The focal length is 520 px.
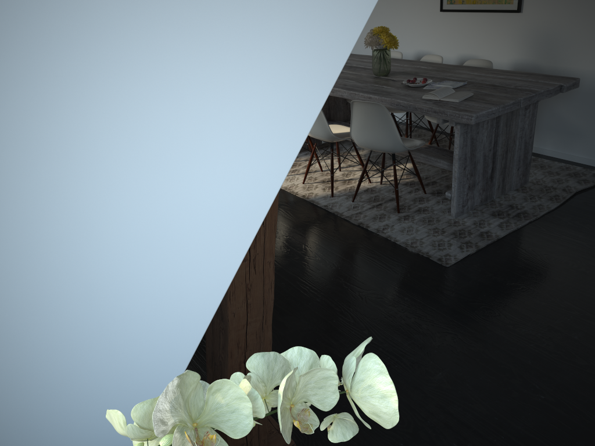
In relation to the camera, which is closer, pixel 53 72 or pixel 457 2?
pixel 53 72

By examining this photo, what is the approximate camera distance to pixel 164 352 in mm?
663

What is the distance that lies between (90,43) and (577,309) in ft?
8.58

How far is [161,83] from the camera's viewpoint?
0.55 m

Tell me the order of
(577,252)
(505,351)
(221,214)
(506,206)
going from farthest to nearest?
1. (506,206)
2. (577,252)
3. (505,351)
4. (221,214)

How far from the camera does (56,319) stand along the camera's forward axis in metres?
0.56

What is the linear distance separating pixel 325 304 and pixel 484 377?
2.89 ft

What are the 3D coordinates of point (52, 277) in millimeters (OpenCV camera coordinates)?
(-260, 58, 548)

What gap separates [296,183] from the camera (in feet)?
14.0

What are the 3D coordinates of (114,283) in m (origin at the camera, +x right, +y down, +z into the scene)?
(-0.21, 0.07, 0.59)

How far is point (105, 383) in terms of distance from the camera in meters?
0.63

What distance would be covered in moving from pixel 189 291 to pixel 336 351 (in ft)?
6.01

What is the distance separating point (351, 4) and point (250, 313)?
979mm

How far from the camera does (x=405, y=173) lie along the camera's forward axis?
14.0ft

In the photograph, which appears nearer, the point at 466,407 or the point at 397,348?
the point at 466,407

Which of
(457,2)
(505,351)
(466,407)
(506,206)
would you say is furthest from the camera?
(457,2)

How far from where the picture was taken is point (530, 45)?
4.19 meters

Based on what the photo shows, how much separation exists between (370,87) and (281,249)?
1365 mm

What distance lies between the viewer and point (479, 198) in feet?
11.6

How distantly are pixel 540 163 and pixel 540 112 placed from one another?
0.44 metres

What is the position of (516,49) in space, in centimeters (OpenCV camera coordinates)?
(182, -145, 430)

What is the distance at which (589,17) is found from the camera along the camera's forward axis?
3.76 m

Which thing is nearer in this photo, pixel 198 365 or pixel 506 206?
pixel 198 365
